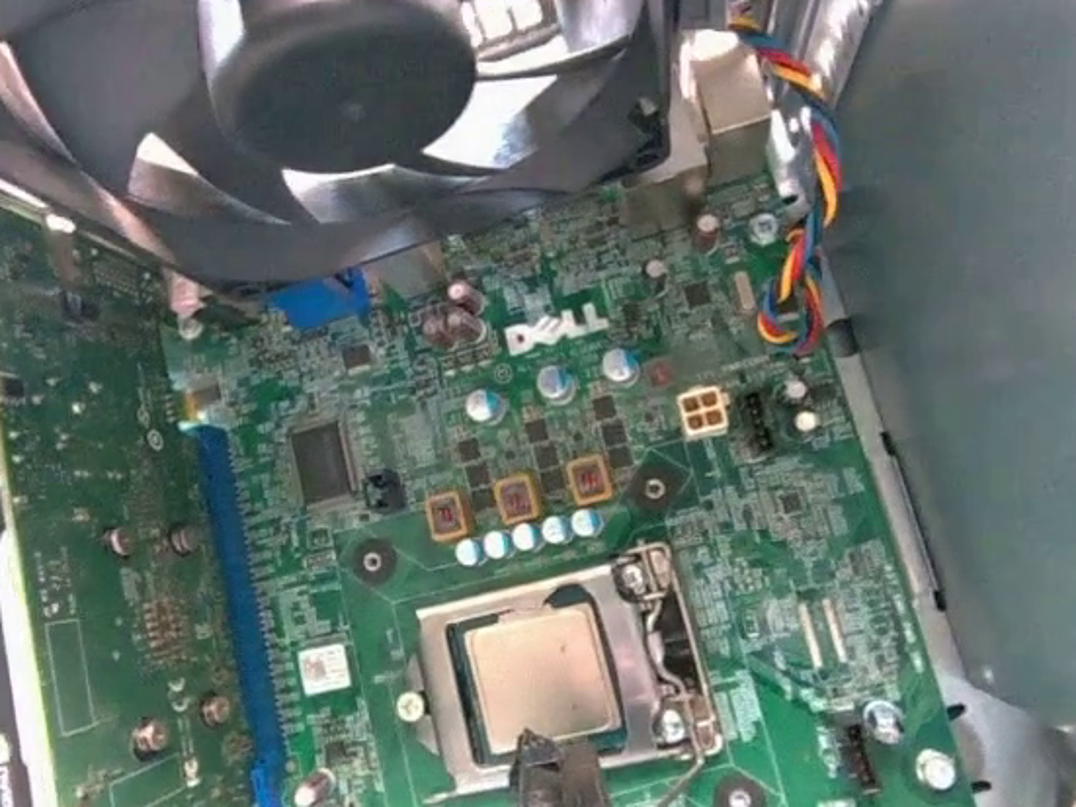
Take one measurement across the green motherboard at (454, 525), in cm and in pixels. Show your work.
Actual size ≈ 18.4 cm
Edge pixels: (21, 554), (878, 498)
Size in pixels = √((878 - 21)² + (554 - 498)²) = 859 px
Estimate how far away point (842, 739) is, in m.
0.169
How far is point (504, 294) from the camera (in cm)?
20.6
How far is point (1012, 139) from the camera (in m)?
0.105
